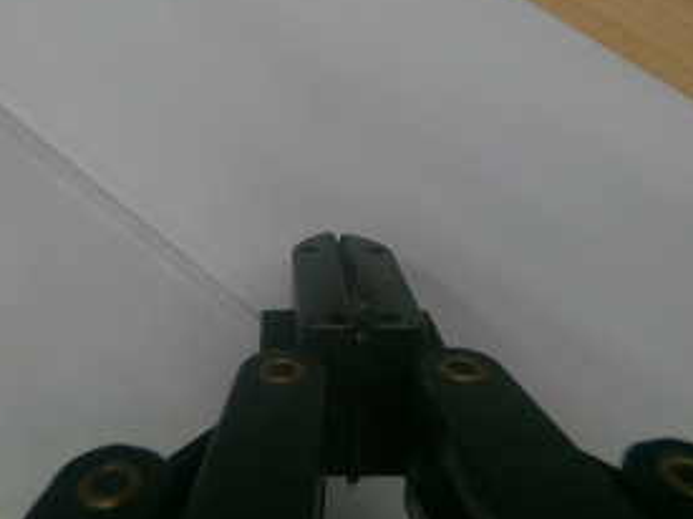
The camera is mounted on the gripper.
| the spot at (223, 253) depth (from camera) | 4.6 inches. |
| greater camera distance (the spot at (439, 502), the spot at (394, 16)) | The spot at (394, 16). |
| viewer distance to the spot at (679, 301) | 5.0 inches. |
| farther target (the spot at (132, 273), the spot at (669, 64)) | The spot at (669, 64). |
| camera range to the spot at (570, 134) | 5.4 inches. |
